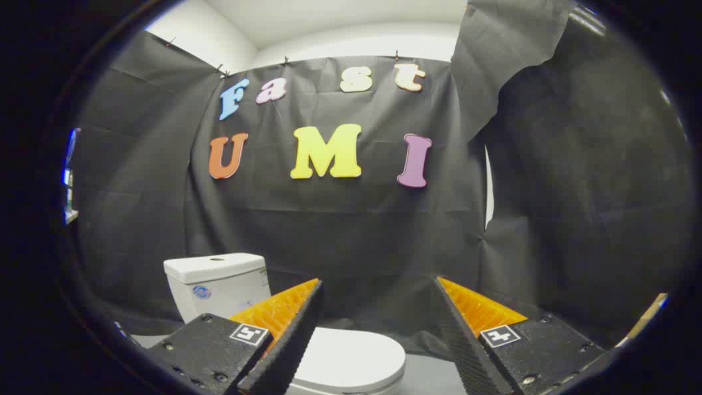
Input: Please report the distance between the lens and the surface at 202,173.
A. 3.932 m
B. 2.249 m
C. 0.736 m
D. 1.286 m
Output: D
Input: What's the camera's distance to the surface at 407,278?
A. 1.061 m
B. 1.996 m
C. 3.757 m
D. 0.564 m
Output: A
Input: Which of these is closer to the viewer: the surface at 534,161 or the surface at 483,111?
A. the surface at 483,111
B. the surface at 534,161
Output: B
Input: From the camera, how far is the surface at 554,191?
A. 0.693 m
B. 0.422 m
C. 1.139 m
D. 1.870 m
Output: B
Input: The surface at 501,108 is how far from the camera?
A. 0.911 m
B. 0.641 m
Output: B
